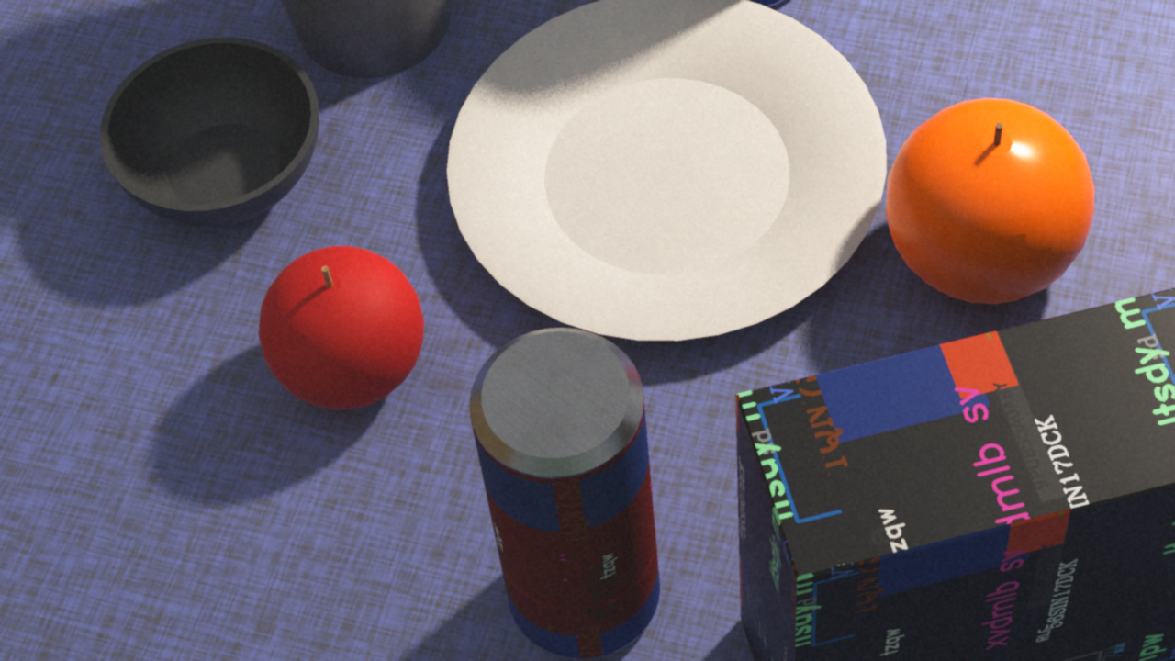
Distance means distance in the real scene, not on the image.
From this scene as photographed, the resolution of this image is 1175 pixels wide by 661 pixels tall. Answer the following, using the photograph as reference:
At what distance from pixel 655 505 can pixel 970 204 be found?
0.505ft

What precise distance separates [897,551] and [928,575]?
21mm

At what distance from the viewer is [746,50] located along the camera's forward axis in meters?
0.932

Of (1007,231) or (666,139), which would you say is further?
(666,139)

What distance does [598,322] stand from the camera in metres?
0.861

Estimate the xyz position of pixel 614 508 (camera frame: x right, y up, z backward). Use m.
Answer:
(0.008, -0.055, -0.720)

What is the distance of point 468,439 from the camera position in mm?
855

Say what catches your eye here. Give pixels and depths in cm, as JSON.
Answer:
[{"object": "plate", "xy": [666, 166], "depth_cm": 91.2}, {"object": "bowl", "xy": [211, 130], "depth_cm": 93.7}]

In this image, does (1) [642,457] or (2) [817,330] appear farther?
(2) [817,330]

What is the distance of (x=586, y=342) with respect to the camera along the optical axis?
714 mm

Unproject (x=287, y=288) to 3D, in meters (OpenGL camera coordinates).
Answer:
(-0.107, 0.015, -0.833)

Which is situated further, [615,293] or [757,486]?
[615,293]

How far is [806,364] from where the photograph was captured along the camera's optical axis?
0.863m

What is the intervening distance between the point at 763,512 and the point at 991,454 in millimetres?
69

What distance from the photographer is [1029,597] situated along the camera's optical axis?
69.6 centimetres

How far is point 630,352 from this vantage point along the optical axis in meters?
0.871

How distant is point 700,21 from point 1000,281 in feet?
0.599

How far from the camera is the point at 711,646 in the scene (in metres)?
0.803
